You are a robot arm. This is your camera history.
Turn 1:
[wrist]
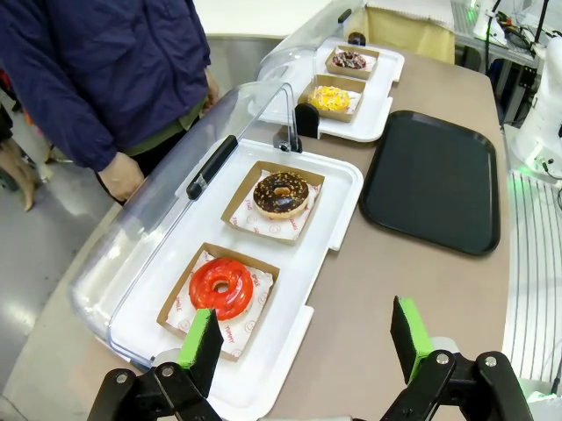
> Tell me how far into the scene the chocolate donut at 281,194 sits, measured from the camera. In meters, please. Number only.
0.533
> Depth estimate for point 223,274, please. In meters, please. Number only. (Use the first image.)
0.440
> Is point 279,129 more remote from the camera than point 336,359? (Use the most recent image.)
yes
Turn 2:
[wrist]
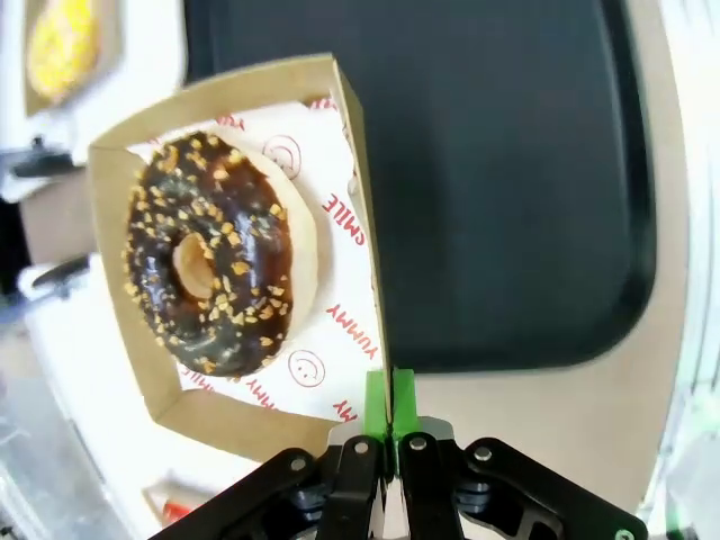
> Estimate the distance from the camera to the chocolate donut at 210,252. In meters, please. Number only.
0.135
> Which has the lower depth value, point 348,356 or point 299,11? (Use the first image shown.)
point 348,356
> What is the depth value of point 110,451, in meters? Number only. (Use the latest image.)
0.402
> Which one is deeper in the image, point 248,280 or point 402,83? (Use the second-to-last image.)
point 402,83
